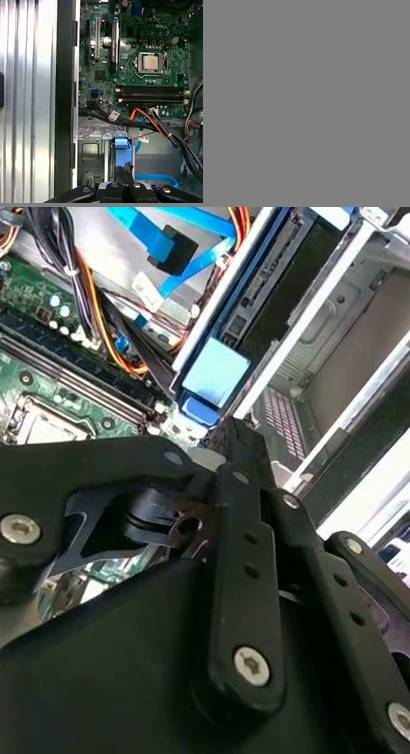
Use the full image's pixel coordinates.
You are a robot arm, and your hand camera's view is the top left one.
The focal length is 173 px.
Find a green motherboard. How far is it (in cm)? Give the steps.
Pixel: (104, 43)
Opposite edges: (132, 107), (135, 15)
Apparent size = √((135 - 132)² + (107 - 15)²) = 92 px
Physical size ≈ 20.1 cm
Depth = focal length × physical size / apparent size = 173 × 20.1 / 92 = 37.8 cm
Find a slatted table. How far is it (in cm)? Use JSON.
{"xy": [21, 52], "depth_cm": 37.1}
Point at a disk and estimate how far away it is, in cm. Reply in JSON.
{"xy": [121, 143], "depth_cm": 22.2}
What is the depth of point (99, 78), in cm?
36.3
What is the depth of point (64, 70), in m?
0.206
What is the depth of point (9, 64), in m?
0.369
